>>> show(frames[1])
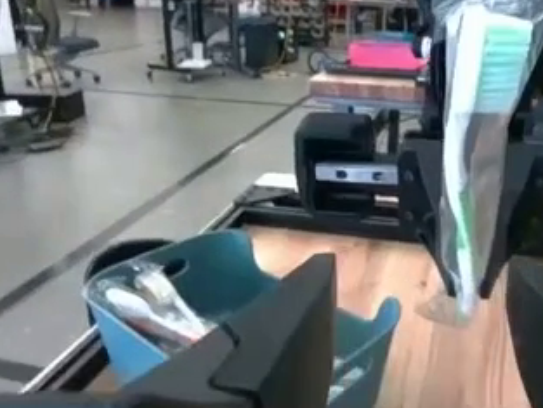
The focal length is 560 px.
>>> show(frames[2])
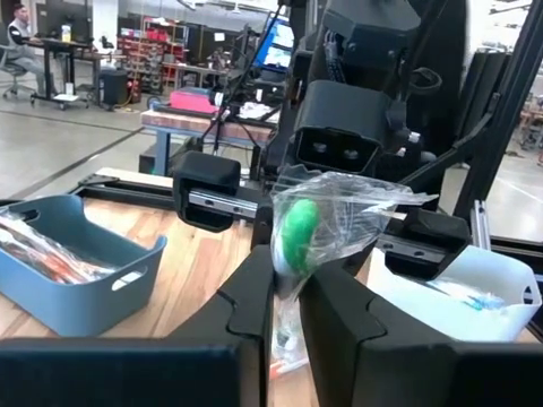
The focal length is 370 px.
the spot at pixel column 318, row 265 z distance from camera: 9 cm
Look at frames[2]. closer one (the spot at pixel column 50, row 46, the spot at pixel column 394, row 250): the spot at pixel column 394, row 250
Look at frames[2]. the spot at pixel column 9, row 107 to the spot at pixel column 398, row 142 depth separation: 459 cm
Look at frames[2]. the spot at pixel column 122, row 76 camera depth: 506 cm
